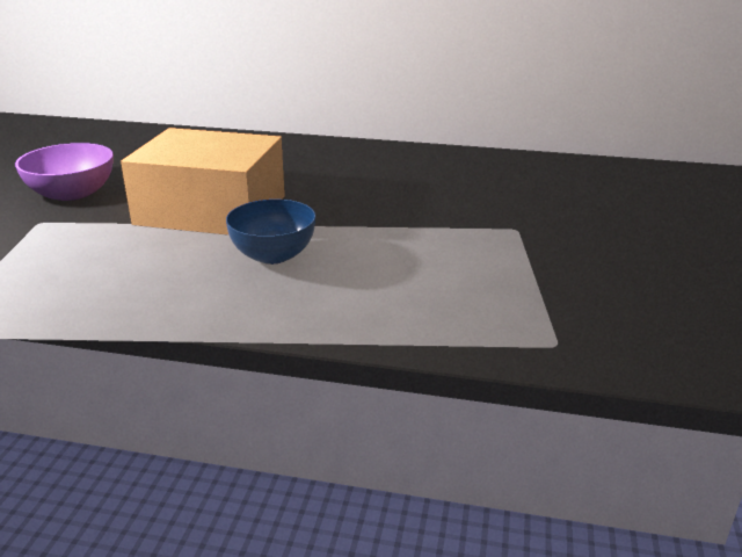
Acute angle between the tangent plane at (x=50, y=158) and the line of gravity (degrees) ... 18
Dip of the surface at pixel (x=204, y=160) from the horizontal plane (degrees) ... 0
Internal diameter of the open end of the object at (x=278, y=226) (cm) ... 10.7
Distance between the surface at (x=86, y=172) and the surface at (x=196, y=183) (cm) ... 19.9
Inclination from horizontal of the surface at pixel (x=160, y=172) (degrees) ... 90
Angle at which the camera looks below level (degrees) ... 29
